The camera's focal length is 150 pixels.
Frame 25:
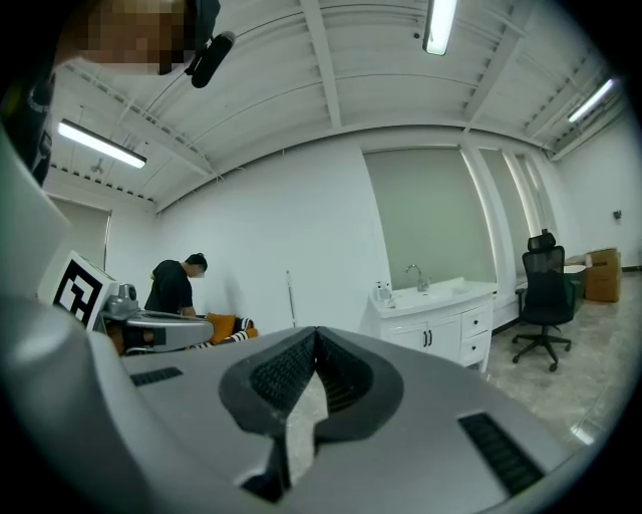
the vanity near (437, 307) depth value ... 2.7 feet
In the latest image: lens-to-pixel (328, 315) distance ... 4.7 feet
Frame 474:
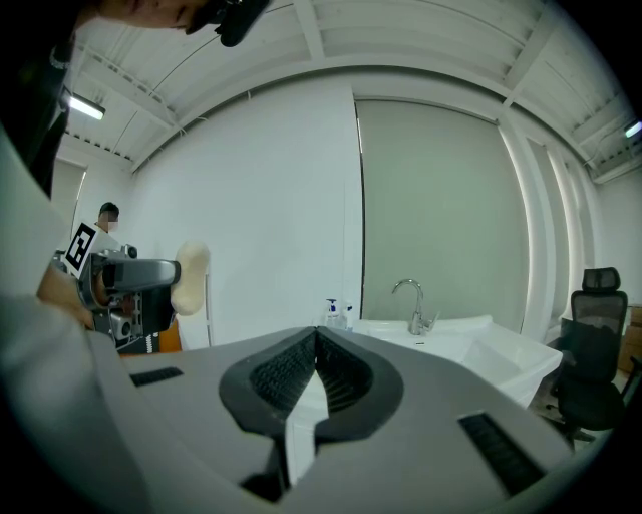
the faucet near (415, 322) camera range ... 1.9 feet
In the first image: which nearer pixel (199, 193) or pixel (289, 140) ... pixel (289, 140)
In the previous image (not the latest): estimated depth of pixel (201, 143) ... 4.4 feet
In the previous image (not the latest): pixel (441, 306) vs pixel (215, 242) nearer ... pixel (441, 306)
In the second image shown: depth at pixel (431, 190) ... 2.7 feet
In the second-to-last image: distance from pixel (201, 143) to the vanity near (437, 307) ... 9.5 feet
